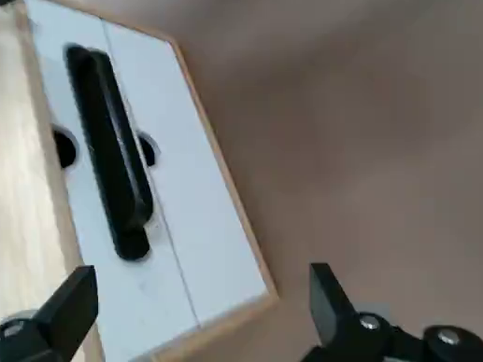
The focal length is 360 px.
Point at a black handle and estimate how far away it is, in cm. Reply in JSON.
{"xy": [124, 187], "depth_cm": 27.5}
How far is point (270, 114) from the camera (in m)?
0.387
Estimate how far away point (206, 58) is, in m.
0.451
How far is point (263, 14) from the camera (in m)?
0.400
